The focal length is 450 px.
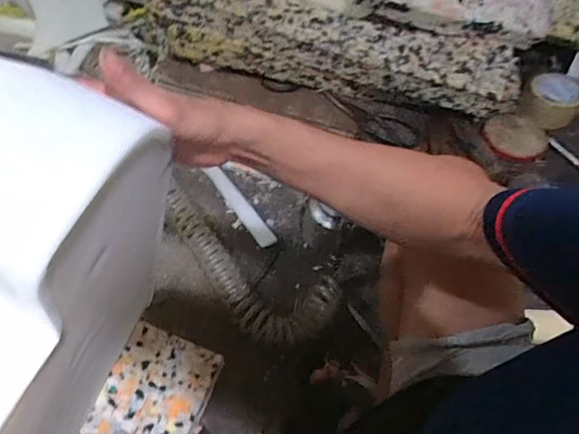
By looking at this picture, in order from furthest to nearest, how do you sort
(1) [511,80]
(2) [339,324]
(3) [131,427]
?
(1) [511,80]
(2) [339,324]
(3) [131,427]

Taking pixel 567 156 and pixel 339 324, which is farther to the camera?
pixel 567 156

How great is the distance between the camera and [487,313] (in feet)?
1.762

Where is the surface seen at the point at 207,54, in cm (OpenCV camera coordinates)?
(-16.2, -30.9, 85.7)

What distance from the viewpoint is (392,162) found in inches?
15.84

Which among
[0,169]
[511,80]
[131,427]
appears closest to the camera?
[0,169]

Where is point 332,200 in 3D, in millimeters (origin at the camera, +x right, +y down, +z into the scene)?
(36, -13, 410)

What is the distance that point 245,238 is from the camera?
90.3 centimetres

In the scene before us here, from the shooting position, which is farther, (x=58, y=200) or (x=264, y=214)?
(x=264, y=214)

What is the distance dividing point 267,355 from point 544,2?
31.69 inches

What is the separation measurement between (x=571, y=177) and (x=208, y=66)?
2.252 feet

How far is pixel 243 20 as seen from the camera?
81.0cm

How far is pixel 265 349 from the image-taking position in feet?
2.578

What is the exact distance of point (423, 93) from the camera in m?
0.842

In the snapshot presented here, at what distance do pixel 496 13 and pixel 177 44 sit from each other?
564 mm

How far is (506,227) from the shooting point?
0.384m

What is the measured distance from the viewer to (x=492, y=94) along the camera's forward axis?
2.721 ft

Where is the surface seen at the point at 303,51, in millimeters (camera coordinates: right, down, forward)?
(19, -295, 828)

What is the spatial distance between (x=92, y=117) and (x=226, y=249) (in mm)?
567

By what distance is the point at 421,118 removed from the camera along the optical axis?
937 mm

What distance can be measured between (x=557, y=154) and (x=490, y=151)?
0.120 metres

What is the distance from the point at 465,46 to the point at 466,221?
22.03 inches

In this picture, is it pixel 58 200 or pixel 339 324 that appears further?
pixel 339 324
